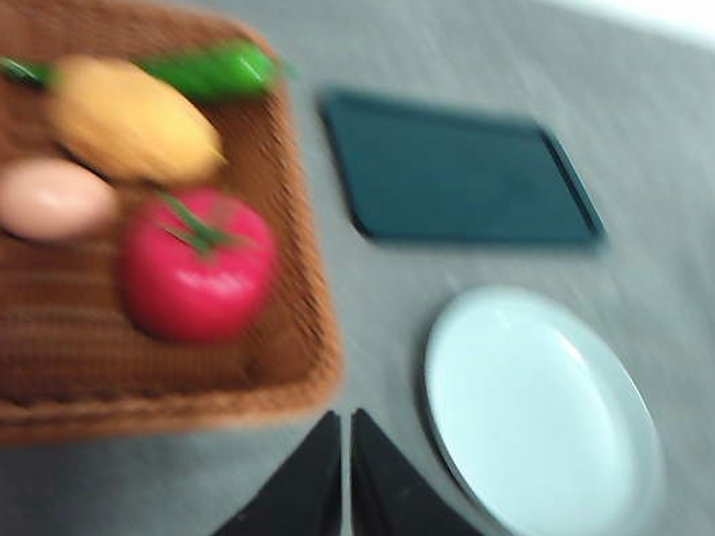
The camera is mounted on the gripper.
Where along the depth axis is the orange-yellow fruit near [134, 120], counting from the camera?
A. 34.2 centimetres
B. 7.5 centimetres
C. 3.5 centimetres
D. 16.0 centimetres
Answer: A
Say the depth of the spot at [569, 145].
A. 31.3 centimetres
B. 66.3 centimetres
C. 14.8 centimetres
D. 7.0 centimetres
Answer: B
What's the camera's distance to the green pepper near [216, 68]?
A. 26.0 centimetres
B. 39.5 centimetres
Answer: B
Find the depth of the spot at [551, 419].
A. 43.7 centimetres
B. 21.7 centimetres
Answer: A
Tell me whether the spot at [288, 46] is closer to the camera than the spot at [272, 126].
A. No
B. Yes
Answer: A
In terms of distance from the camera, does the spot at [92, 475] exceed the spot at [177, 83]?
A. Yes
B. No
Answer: B
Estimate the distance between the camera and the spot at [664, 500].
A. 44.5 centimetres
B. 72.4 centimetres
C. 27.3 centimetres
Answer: A
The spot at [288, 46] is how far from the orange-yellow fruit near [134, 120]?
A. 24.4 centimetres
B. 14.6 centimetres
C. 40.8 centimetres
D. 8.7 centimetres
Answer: A
